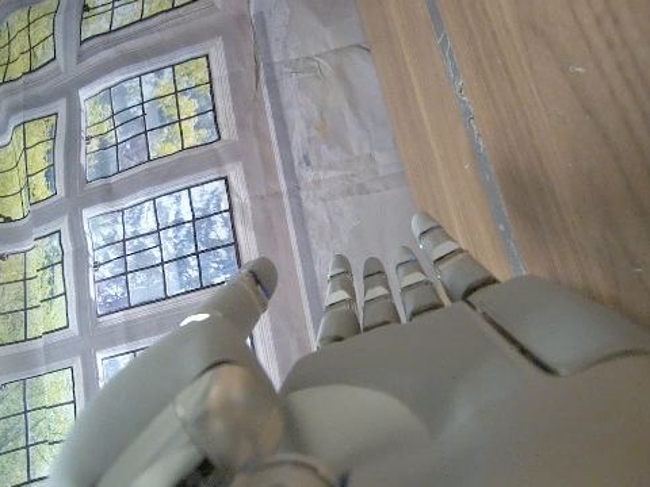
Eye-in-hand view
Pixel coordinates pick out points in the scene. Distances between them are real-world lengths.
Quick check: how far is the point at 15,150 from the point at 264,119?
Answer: 547 millimeters.
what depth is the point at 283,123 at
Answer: 532 millimeters.
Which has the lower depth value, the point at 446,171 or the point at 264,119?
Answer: The point at 446,171.
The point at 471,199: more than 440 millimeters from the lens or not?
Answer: No.
